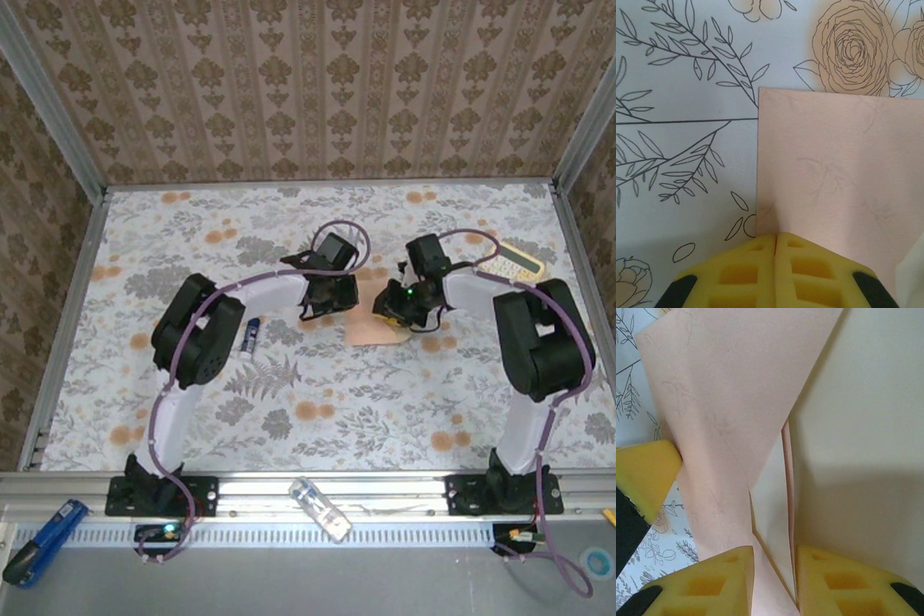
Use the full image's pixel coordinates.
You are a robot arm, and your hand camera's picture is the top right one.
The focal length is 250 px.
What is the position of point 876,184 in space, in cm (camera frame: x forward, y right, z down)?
(10.8, 4.6, 1.3)

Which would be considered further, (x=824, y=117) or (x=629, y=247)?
(x=824, y=117)

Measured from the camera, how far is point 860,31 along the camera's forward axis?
0.098 m

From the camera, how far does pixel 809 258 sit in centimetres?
7.2

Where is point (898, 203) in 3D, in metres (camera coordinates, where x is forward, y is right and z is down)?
(0.114, 0.059, 0.022)

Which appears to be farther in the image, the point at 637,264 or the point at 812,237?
the point at 812,237

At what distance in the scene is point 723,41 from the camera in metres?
0.079

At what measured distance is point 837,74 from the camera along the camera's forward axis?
97 mm

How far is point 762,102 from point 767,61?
0.014 meters

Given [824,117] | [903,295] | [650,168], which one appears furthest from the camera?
[903,295]

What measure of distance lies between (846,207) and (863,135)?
0.031 meters

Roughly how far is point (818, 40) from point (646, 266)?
97 mm

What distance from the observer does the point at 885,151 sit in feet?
0.353

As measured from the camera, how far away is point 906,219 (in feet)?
0.384

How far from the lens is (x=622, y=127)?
0.072 metres

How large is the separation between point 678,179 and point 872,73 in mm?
86

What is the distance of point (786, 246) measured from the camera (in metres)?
0.079
